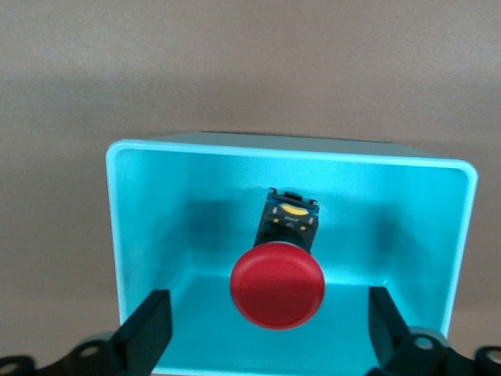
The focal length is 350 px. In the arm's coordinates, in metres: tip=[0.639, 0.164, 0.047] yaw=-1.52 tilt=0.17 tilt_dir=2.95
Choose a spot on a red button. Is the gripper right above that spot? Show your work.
Red button: at (277, 281)
Going straight down, the gripper lands at: (271, 297)
Gap right in the picture ≈ 0.005 m
Gap up in the picture ≈ 0.022 m
Picture right, in the arm's axes = (cos(yaw), sin(yaw)) = (cos(-1.52), sin(-1.52)) = (0.051, -0.999)
Picture up, in the arm's axes = (-sin(yaw), cos(yaw)) = (0.999, 0.051)
Move = gap right × picture right + gap up × picture up = 0.005 × (0.051, -0.999) + 0.022 × (0.999, 0.051) = (0.022, -0.004) m
Target = tip + move = (0.639, 0.164) + (0.022, -0.004) = (0.661, 0.160) m
Length of the move = √(0.022² + (-0.004)²) = 0.022 m
Lined up (within 0.02 m)? 0.022 ≥ 0.02, so no
